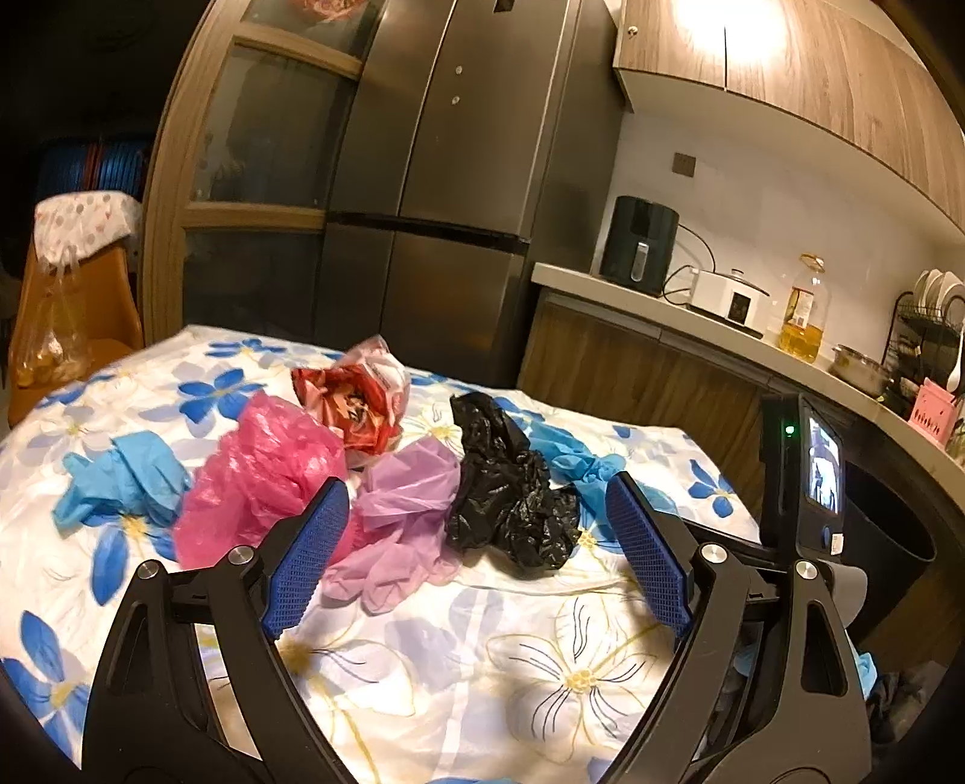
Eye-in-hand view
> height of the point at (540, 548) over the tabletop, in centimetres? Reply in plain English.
Measured up from the tabletop, the point at (540, 548) is at 1.8 cm.
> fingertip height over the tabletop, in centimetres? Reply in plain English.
To bring its tips level with the tabletop, the hand must descend 8.5 cm.
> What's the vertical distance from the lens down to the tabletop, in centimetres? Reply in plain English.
The camera is 16.6 cm above the tabletop.
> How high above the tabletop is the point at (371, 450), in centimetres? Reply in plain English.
Relative to the tabletop, the height of the point at (371, 450) is 2.6 cm.
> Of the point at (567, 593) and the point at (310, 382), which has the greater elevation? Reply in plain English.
Of the point at (567, 593) and the point at (310, 382), the point at (310, 382) is higher.
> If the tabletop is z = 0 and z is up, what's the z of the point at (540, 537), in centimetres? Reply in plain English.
The point at (540, 537) is 2.1 cm above the tabletop.
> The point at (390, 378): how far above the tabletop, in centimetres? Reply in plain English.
Relative to the tabletop, the height of the point at (390, 378) is 6.2 cm.
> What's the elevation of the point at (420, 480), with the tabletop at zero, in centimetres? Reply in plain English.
Relative to the tabletop, the height of the point at (420, 480) is 4.1 cm.
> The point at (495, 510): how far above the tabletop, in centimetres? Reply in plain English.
Relative to the tabletop, the height of the point at (495, 510) is 3.6 cm.
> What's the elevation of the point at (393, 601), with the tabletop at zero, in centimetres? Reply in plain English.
Relative to the tabletop, the height of the point at (393, 601) is 0.0 cm.
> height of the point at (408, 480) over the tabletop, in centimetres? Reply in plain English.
Measured up from the tabletop, the point at (408, 480) is at 4.0 cm.
